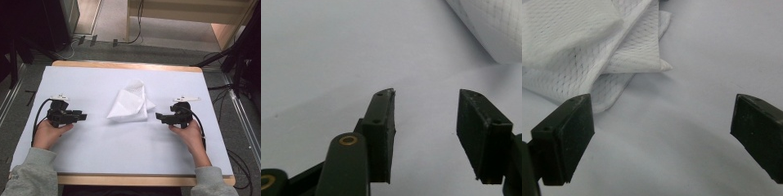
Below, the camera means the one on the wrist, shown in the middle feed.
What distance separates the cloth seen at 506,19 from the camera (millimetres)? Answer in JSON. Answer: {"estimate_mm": 168}
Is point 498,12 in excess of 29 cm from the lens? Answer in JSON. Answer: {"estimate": false}
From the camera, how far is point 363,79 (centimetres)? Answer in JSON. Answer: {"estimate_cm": 15.4}
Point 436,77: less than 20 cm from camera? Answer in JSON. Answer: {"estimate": true}
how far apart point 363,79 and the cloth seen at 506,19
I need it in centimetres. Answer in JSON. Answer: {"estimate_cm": 12.4}
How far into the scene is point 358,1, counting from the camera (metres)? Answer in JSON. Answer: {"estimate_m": 0.183}
